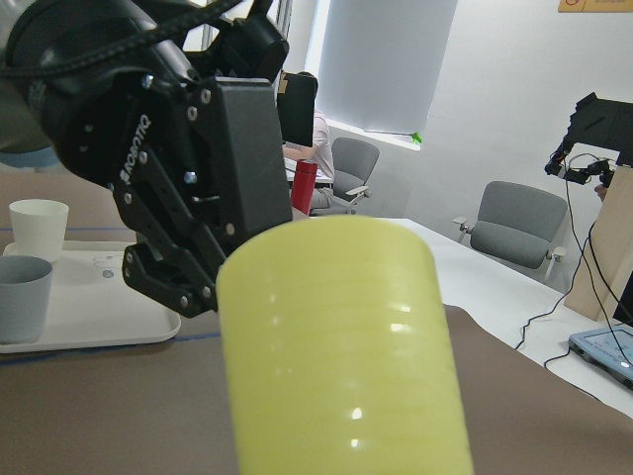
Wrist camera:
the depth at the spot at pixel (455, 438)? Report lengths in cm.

12.6 cm.

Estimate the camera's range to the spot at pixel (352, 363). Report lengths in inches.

4.7 in.

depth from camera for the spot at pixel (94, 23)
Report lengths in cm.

21.5 cm.

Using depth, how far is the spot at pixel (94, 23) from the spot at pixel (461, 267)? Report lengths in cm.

133.0 cm.

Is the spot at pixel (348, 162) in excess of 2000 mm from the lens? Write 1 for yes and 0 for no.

1

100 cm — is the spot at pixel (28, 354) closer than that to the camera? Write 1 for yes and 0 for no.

1

